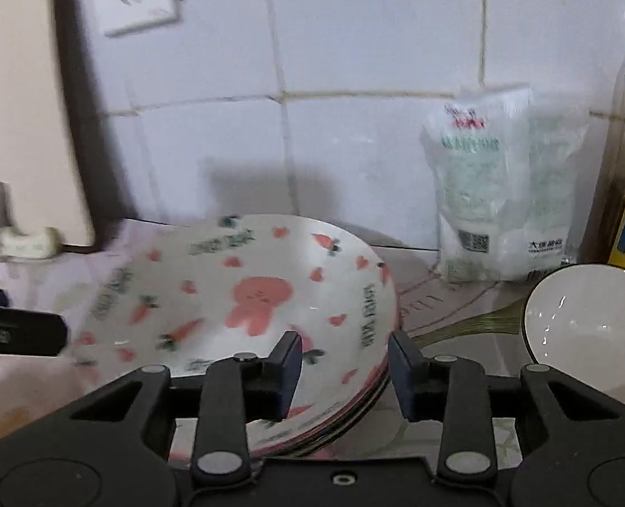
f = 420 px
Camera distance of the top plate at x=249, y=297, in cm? 29.1 cm.
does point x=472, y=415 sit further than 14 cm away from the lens no
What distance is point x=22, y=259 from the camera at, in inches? Somewhere near 15.9 in.
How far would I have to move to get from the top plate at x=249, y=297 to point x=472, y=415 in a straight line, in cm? I'd say 23.3 cm.
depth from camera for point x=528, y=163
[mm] Looks like 251 mm.
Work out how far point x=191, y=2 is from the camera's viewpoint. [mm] Around 280 mm.
